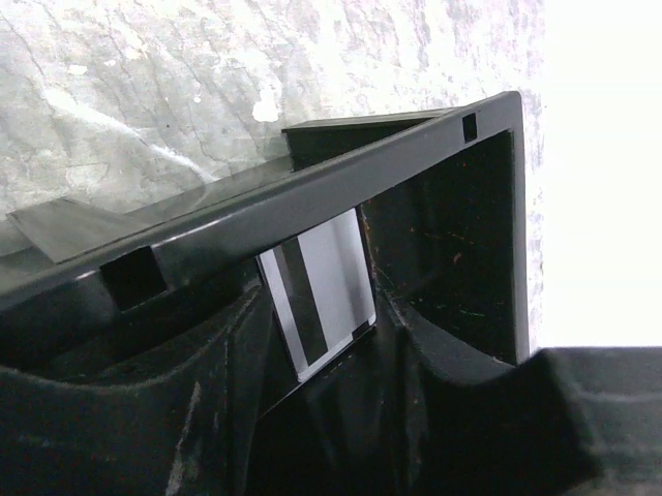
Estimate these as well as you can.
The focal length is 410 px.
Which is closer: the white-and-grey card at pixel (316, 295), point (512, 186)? point (512, 186)
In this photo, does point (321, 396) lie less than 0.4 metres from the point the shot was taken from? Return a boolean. True
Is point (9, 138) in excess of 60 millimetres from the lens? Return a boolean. True
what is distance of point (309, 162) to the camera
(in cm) 15.1
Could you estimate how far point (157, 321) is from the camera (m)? 0.134
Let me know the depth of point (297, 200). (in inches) 2.8
